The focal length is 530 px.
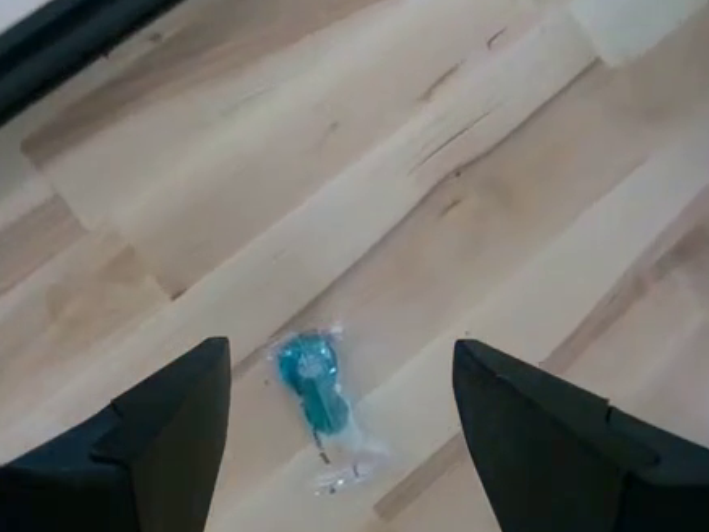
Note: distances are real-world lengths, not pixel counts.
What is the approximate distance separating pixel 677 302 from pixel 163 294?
256 millimetres

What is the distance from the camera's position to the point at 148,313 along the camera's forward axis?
0.211 m

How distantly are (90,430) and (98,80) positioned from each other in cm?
18.2

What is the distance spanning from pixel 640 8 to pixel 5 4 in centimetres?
28.6

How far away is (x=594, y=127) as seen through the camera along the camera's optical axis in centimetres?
26.9

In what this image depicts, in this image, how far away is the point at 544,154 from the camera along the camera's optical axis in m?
0.262

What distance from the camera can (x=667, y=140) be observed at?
28.1 centimetres

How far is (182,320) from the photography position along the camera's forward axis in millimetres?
215

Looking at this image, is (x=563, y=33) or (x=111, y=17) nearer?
(x=111, y=17)

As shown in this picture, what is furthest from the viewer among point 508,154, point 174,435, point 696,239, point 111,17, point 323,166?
point 696,239

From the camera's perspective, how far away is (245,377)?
224mm

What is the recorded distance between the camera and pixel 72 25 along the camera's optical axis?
0.185m

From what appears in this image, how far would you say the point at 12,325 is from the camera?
19.6 centimetres

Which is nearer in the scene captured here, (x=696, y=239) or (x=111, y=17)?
(x=111, y=17)

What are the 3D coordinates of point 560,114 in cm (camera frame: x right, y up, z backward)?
(9.7, 7.3, -26.3)

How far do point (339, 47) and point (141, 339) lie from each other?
15.2 cm

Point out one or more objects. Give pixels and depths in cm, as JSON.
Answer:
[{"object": "teal wrapped candy", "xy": [312, 393], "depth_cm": 22.7}]

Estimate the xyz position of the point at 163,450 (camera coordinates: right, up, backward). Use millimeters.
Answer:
(-24, -23, -64)
